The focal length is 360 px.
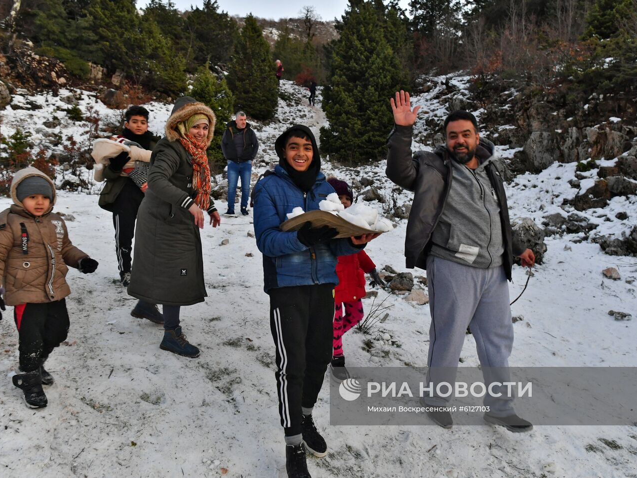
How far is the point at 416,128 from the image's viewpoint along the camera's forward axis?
53.5 ft

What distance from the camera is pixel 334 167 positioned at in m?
14.5

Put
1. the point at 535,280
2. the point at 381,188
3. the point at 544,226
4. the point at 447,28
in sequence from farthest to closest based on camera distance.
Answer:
the point at 447,28 > the point at 381,188 > the point at 544,226 > the point at 535,280

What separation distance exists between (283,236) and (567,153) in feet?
34.9

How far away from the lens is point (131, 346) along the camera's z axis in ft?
10.3

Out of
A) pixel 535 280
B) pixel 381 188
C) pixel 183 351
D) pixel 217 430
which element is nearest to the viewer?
pixel 217 430

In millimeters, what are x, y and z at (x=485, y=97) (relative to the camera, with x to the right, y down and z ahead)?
(7031, -5947, 14881)

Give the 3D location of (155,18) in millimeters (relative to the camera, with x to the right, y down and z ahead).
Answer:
(-10359, -14063, 23236)

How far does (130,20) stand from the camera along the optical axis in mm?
17120

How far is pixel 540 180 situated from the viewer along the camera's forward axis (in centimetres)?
965

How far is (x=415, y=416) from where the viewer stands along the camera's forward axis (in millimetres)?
2776

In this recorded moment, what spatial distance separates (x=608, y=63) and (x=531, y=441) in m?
12.4

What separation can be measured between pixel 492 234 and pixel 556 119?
10673 millimetres

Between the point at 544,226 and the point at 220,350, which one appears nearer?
the point at 220,350

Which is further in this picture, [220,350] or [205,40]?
[205,40]

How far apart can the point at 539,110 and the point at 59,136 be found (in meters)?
16.0

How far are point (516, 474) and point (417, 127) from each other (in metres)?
15.7

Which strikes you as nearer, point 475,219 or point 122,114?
point 475,219

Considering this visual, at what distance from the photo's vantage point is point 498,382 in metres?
2.62

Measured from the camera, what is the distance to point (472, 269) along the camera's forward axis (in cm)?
249

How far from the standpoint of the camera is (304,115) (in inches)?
978

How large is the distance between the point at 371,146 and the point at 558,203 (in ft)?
26.2

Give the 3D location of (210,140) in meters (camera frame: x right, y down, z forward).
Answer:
(-0.93, -0.85, 3.13)
